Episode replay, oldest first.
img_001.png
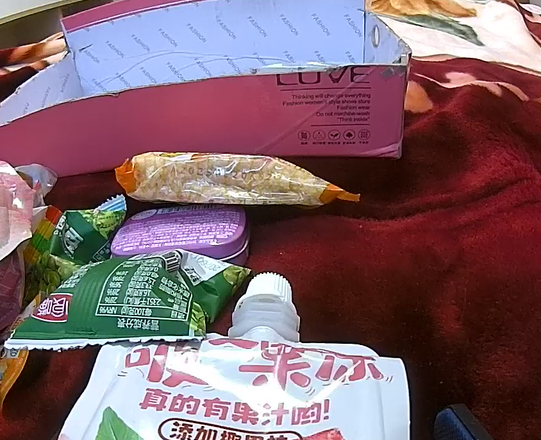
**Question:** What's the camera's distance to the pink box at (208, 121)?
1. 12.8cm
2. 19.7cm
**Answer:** 2.

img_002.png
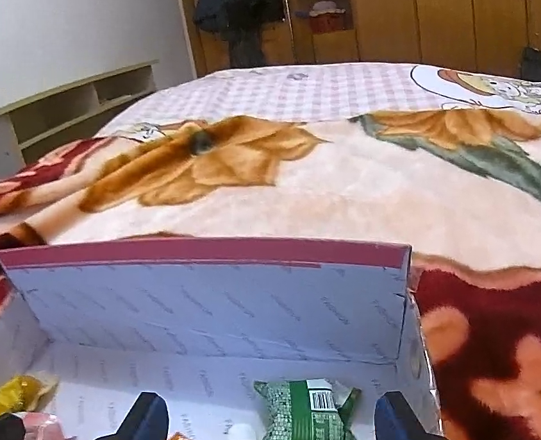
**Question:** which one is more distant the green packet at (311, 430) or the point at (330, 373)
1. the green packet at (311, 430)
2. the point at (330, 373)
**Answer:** 2.

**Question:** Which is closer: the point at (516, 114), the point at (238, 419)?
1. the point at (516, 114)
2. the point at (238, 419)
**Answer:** 2.

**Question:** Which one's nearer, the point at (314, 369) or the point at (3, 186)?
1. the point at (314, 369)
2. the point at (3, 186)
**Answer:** 1.

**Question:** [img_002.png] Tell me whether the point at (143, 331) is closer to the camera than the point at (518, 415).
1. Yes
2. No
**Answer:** 2.

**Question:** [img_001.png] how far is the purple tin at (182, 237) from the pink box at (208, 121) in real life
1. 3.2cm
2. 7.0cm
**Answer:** 2.

